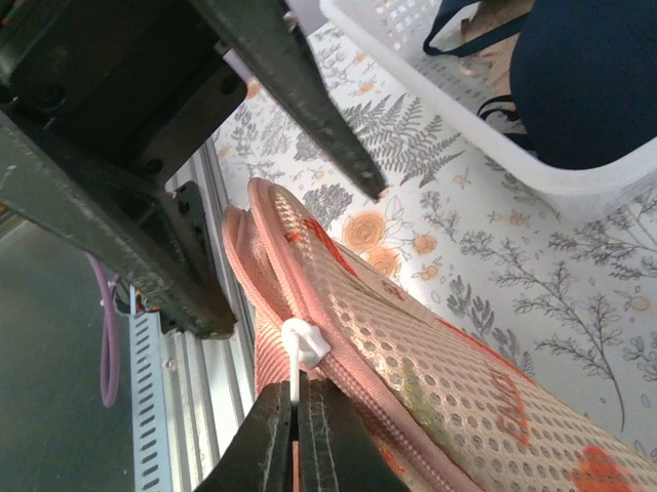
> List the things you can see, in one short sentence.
I can see dark gripper fingers, a pinkish mesh fabric item with a white zipper pull, a white basket holding something dark blue, a floral-patterned surface, a metal rail and a purple cable.
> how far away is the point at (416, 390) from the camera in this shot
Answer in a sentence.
I'd say 8.4 centimeters.
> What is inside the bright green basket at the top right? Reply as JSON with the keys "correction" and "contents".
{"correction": "The basket is white, not bright green.", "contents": "a dark navy item with straps or cords"}
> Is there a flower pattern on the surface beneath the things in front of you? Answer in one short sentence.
Yes, the pale surface is printed with flowers and leaves.
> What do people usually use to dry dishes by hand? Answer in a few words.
A tea towel.
